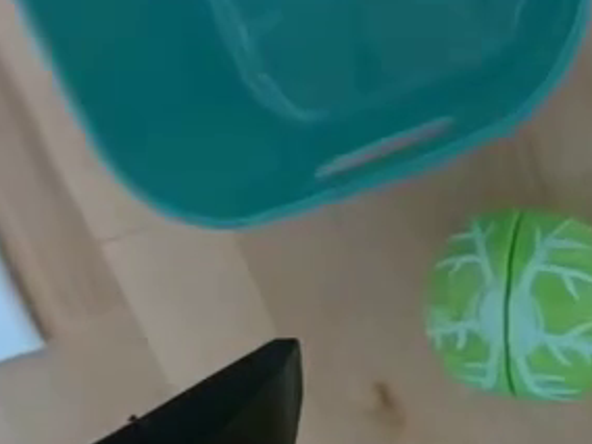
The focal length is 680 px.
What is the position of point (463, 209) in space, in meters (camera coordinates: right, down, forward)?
(0.047, -0.004, 0.184)

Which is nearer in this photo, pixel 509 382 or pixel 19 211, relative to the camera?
pixel 509 382

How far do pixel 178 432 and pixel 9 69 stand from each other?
7.13 inches

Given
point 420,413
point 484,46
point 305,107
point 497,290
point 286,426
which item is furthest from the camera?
point 420,413

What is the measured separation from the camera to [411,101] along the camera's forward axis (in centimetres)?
17.8

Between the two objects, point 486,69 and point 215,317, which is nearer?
point 486,69

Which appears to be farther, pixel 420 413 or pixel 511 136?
pixel 420 413

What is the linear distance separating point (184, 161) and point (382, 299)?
76 millimetres

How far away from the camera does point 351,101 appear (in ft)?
0.602

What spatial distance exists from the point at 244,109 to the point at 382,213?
0.047 meters

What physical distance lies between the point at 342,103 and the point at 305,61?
15 mm

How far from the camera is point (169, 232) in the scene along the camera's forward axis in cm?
22.1

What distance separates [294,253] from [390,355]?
4.3cm

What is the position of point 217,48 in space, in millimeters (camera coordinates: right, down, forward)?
(-19, -45, 186)

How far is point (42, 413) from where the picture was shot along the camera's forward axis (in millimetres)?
266

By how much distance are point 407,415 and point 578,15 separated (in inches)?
5.61

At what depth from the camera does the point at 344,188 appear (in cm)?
13.2

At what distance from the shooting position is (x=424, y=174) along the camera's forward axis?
0.186 meters

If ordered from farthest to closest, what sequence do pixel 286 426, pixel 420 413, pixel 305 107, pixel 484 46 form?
pixel 420 413 > pixel 305 107 > pixel 484 46 > pixel 286 426

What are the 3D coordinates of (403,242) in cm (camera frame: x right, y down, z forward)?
(3.2, 0.6, 19.4)

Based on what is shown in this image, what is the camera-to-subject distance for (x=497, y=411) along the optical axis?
199 mm

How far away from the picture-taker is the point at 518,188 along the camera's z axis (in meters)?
0.177

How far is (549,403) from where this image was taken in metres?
0.192
